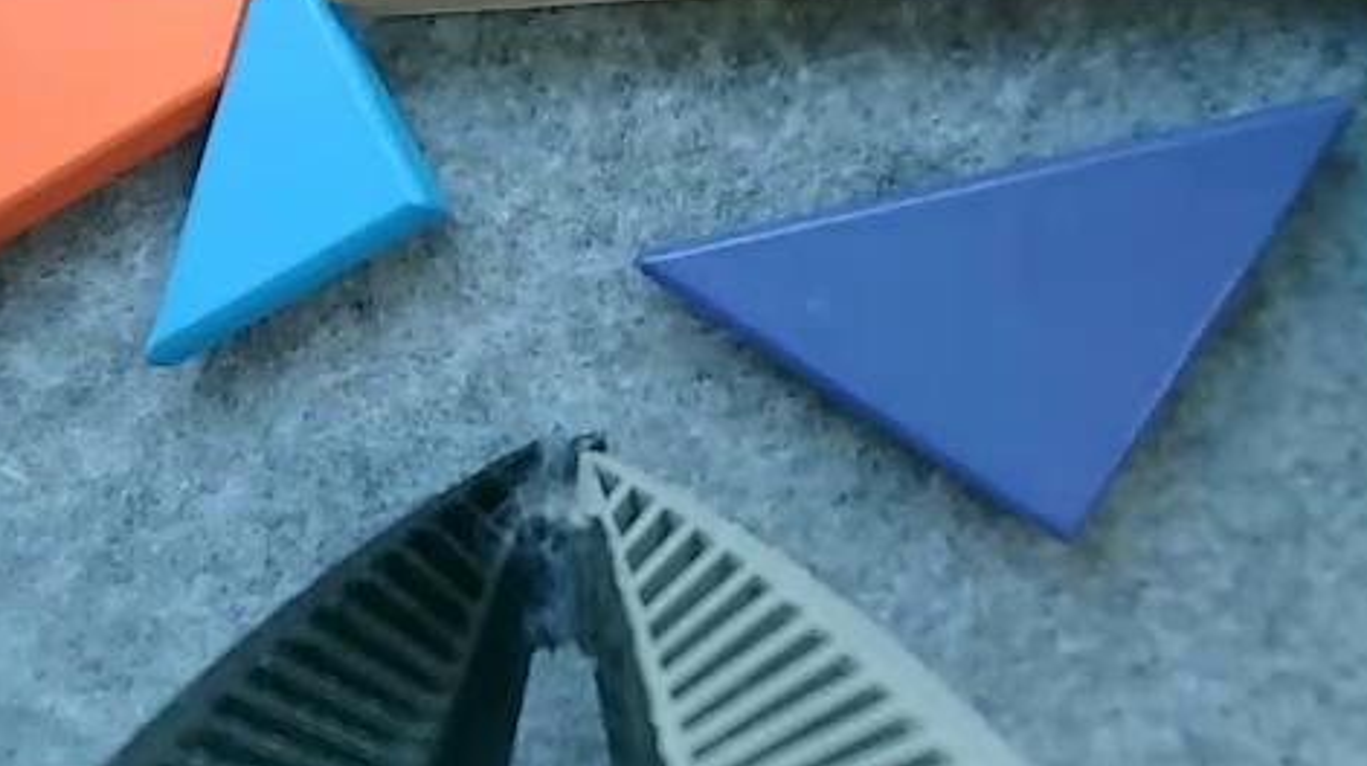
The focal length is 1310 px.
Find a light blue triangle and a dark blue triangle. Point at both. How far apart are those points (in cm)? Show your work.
Light blue triangle: pixel (314, 178), depth ≈ 13.2 cm
Dark blue triangle: pixel (1011, 317), depth ≈ 11.9 cm
Offset in the image plane ≈ 6.8 cm
Depth offset = 13.2 - 11.9 = 1.3 cm
Straight-line distance = √(offset in the image plane² + depth offset²) = √(6.8² + 1.3²) = 6.9 cm
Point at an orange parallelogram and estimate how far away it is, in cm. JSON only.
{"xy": [76, 50], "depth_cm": 13.7}
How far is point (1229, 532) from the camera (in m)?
0.124
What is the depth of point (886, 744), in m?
0.085
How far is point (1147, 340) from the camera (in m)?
0.117
